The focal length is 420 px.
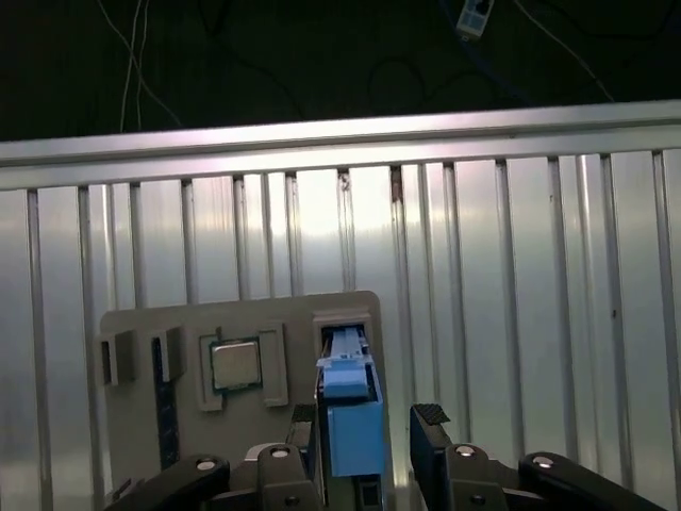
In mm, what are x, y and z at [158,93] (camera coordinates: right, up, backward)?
(-496, 460, -1155)

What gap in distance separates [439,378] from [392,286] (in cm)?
7.8

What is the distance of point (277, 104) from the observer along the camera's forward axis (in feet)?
3.760

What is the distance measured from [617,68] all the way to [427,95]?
53.6 cm

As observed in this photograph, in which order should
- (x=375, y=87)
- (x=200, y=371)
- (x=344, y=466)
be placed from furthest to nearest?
(x=375, y=87), (x=200, y=371), (x=344, y=466)

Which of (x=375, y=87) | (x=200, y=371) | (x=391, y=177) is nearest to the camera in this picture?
(x=200, y=371)

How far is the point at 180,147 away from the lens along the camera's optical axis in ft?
1.050

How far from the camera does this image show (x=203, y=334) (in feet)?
0.983

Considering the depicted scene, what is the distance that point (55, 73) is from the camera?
3.819 feet

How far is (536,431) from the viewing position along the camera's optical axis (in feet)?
1.037

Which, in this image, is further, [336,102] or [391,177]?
[336,102]

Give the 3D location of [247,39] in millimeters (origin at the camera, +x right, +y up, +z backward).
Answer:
(-248, 603, -1148)

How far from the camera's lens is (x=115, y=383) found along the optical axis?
0.287m

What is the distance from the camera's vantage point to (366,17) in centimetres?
114.2

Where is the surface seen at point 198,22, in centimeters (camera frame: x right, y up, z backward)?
(-38.4, 65.4, -115.2)

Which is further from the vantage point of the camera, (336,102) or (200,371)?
(336,102)

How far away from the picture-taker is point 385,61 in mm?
1142

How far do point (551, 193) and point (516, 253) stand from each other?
0.055 meters

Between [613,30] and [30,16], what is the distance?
1.621 m

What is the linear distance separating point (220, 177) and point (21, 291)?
0.176 meters

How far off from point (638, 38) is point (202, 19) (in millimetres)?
1205

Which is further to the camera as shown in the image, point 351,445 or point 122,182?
point 122,182

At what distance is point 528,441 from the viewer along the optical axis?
31.6cm
